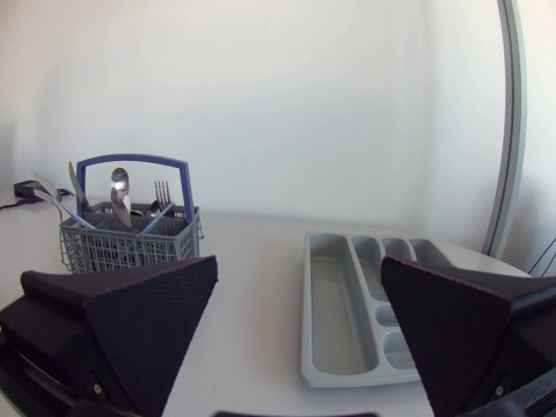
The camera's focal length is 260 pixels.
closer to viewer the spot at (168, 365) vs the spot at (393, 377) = spot at (168, 365)
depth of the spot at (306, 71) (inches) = 27.9
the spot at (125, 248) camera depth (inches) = 11.9
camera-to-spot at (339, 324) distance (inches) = 13.4
